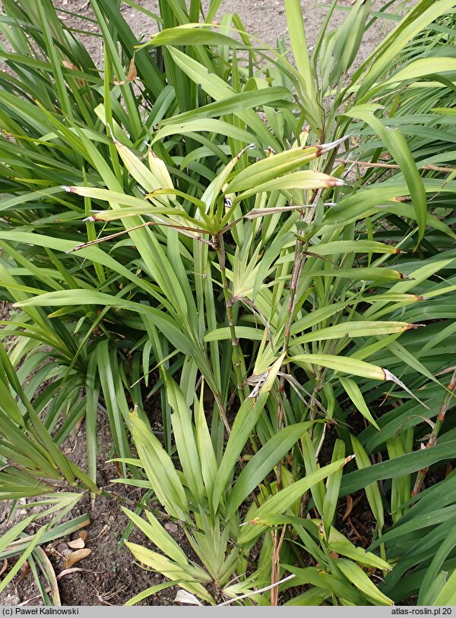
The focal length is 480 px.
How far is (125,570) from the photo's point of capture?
0.89m

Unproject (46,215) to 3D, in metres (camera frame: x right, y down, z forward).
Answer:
(-0.40, -0.20, 1.05)

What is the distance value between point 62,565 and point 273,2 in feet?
7.40

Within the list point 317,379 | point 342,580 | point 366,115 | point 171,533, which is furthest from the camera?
point 171,533

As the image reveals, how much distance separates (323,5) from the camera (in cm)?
116

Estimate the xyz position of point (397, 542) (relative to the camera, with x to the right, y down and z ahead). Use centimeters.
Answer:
(25, 34, 71)

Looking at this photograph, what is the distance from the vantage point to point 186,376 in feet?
2.61

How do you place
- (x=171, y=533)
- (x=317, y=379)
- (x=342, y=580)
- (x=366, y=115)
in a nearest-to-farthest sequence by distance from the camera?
1. (x=366, y=115)
2. (x=342, y=580)
3. (x=317, y=379)
4. (x=171, y=533)

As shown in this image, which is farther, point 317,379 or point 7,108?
point 7,108

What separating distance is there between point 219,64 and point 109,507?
947mm

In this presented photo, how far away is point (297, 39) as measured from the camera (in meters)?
0.41

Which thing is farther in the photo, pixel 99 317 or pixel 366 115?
pixel 99 317

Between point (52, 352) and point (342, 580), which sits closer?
point (342, 580)

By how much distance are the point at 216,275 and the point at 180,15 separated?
456 mm

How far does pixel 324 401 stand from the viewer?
0.86 metres

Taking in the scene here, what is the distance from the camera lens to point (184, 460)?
2.21ft

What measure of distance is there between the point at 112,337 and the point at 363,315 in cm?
53

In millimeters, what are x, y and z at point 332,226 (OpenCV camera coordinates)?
(134, -106, 620)

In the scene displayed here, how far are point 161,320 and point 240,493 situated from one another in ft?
0.83

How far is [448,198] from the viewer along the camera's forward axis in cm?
94

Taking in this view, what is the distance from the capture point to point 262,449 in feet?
2.09

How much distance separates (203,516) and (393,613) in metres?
0.26

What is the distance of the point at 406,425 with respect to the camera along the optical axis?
764 millimetres
